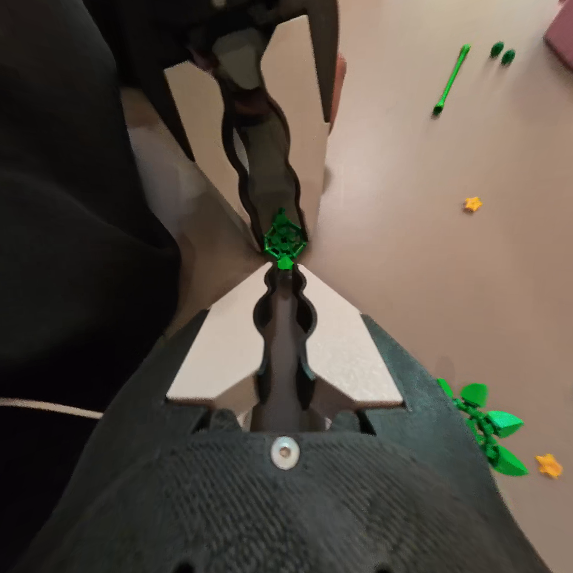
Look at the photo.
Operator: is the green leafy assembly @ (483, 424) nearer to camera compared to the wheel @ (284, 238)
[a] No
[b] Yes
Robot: b
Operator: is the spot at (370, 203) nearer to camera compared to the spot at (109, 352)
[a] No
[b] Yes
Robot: a
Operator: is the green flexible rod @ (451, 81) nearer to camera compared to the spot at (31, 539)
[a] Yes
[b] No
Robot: b
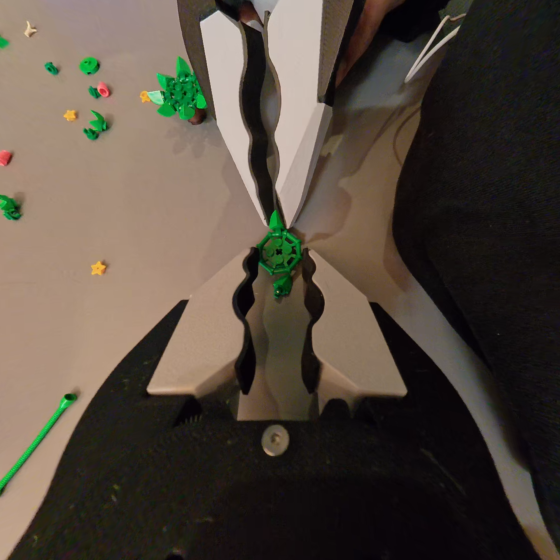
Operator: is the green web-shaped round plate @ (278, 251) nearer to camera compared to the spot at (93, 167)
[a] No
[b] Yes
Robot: b
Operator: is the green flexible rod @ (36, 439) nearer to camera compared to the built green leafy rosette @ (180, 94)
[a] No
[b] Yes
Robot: b
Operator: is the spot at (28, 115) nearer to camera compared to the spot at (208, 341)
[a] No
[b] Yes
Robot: a
